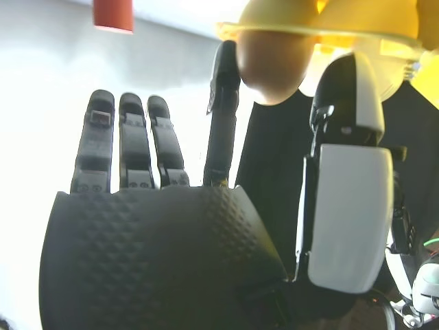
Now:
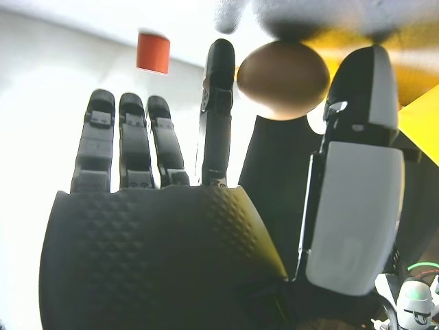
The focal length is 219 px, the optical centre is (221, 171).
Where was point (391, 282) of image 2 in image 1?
[406, 263]
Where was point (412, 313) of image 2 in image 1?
[430, 298]
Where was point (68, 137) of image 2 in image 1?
[42, 125]
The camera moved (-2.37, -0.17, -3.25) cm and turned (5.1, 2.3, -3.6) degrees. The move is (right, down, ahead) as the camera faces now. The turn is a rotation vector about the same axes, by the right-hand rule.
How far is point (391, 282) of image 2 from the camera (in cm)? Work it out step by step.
Match in image 1: (406, 263)
Lens distortion: too large to triangulate
Estimated depth ≈ 30.7 cm
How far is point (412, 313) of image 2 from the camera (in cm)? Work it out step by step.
Match in image 1: (430, 298)
Lens distortion: too large to triangulate
Estimated depth ≈ 26.6 cm
